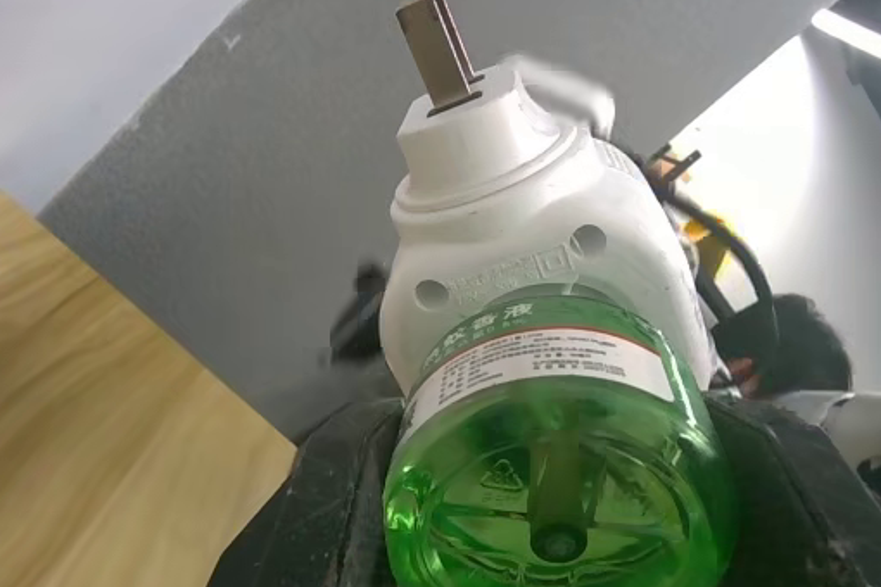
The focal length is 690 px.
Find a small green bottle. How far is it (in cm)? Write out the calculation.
Pixel: (562, 511)
Opposite edges: (389, 474), (728, 474)
Size in pixels = 728 - 389 = 339 px
True size ≈ 3.8 cm
Distance = focal length · true size / size in pixels = 690 · 3.8 / 339 = 7.7 cm
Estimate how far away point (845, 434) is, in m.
0.318
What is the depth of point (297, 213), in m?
0.696
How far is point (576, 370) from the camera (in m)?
0.075
